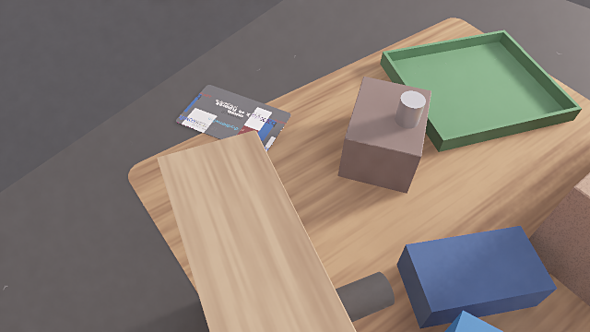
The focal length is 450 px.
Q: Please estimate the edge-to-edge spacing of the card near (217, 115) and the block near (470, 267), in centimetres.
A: 13.5
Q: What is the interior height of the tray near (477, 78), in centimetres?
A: 1.2
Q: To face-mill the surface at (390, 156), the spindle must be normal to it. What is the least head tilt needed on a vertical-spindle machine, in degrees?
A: 90
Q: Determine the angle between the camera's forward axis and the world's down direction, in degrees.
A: 39
